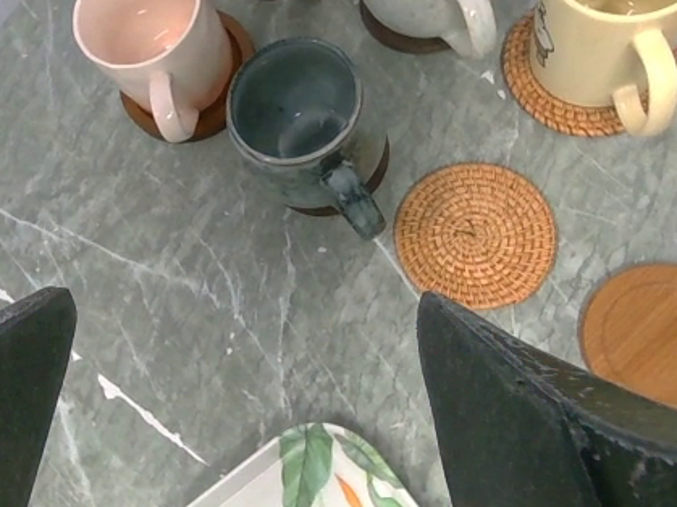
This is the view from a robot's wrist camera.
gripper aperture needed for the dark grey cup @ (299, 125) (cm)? Approx. 7.3 cm.
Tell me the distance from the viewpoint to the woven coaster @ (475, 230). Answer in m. Approx. 0.404 m.
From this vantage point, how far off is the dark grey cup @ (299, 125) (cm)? Approx. 44.5 cm.
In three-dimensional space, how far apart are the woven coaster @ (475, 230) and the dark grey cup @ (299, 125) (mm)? Approx. 139 mm.
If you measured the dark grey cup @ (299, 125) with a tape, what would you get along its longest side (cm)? Approx. 11.6 cm.
